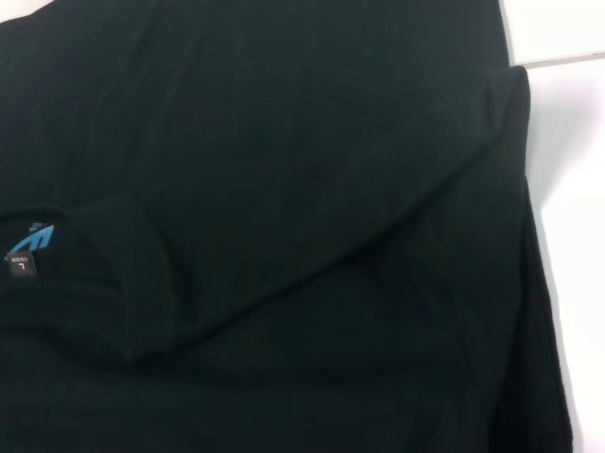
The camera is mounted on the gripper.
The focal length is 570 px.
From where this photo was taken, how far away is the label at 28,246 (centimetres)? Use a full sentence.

The camera sees the label at 28,246 at a depth of 35.4 cm.

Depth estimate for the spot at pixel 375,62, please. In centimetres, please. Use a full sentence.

The depth of the spot at pixel 375,62 is 33.2 cm.

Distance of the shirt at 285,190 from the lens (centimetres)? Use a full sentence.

In camera coordinates, the shirt at 285,190 has a depth of 30.3 cm.

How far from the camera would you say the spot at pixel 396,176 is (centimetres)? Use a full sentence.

Seen from the camera, the spot at pixel 396,176 lies at a depth of 28.0 cm.

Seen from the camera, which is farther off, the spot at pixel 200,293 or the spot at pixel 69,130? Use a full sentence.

Given the spot at pixel 200,293 and the spot at pixel 69,130, the farther one from the lens is the spot at pixel 69,130.

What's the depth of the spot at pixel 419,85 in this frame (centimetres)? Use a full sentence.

The camera is separated from the spot at pixel 419,85 by 31.0 cm.

